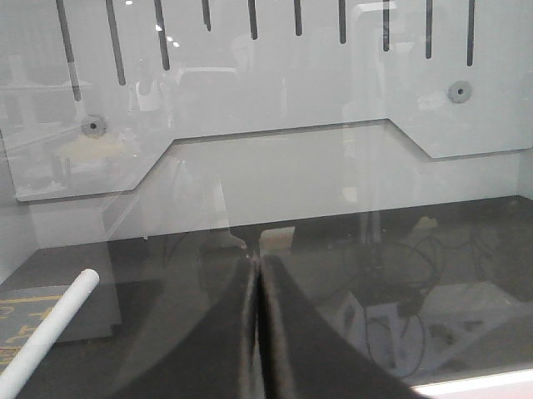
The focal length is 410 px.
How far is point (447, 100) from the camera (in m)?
0.973
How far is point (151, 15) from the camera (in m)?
0.867
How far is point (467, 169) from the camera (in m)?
1.038
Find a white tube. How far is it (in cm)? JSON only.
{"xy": [19, 370], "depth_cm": 50.5}
